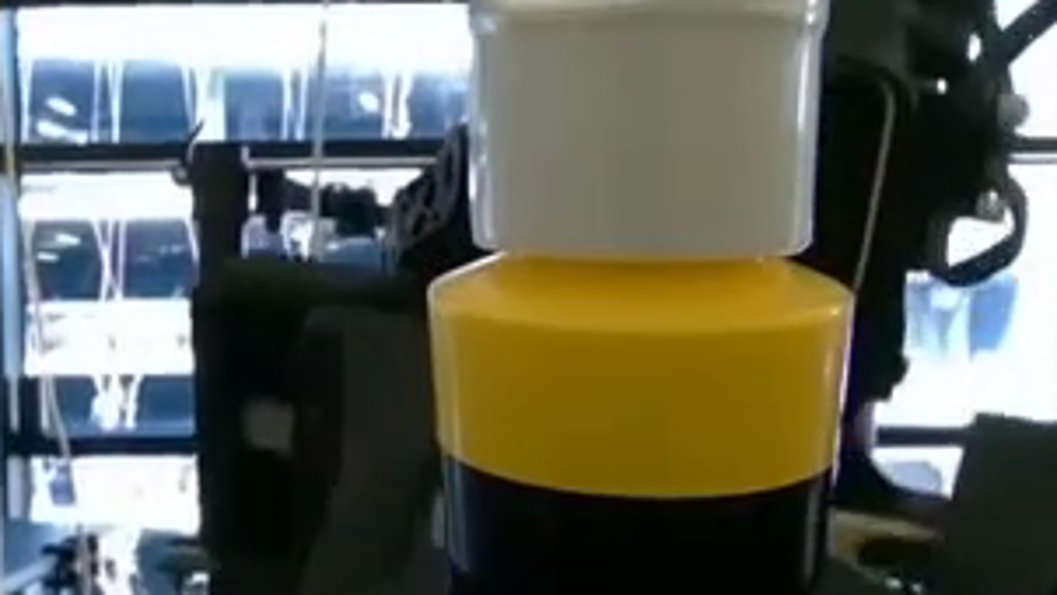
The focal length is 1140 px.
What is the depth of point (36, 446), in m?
3.237
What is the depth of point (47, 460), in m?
3.237
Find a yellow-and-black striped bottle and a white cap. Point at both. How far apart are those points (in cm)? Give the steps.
Yellow-and-black striped bottle: at (635, 337), depth ≈ 7.6 cm
White cap: at (645, 103), depth ≈ 7.6 cm
Offset across the image ≈ 1.6 cm
Depth offset = 7.6 - 7.6 = 0.0 cm
Distance = √(offset across the image² + depth offset²) = √(1.6² + 0.0²) = 1.6 cm
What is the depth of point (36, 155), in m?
3.170
